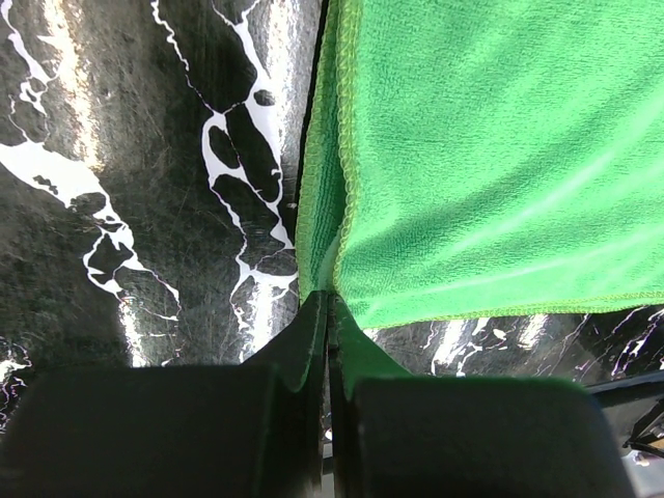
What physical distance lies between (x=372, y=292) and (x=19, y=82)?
0.410 ft

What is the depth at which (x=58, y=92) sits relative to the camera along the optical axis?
0.337 ft

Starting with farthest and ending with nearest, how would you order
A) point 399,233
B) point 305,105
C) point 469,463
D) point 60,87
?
point 399,233, point 305,105, point 60,87, point 469,463

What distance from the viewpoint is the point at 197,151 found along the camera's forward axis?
122 mm

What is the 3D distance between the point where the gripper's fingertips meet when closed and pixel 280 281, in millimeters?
24

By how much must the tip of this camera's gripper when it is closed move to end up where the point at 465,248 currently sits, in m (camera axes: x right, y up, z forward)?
(0.055, 0.021, 0.012)

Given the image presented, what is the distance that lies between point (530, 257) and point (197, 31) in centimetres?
15.4

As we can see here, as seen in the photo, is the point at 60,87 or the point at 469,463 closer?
the point at 469,463

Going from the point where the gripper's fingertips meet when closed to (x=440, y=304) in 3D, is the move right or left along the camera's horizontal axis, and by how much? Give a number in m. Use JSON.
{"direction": "right", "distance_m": 0.050}

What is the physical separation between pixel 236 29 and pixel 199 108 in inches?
0.92

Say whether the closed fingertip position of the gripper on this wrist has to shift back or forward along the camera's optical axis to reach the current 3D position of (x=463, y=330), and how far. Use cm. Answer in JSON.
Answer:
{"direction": "forward", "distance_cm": 6.9}

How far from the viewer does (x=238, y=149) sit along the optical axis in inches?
4.93

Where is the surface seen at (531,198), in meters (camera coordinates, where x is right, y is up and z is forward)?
(0.078, 0.021, 0.159)

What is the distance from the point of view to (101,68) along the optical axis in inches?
4.03

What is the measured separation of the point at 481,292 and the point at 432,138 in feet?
0.276

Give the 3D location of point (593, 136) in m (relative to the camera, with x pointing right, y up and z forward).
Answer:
(0.100, 0.045, 0.153)

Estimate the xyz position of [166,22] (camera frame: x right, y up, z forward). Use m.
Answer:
(-0.042, 0.058, 0.101)

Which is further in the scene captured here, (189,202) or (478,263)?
(478,263)

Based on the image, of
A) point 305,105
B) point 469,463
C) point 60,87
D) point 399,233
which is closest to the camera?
point 469,463

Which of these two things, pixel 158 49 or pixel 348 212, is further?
pixel 348 212

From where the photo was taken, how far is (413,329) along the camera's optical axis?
0.671 feet

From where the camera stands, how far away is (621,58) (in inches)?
5.45

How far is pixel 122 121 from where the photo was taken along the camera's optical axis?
0.111 m

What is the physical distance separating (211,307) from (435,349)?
125mm

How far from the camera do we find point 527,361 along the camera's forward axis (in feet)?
0.859

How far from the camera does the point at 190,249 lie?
0.141 m

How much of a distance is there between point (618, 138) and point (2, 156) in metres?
0.208
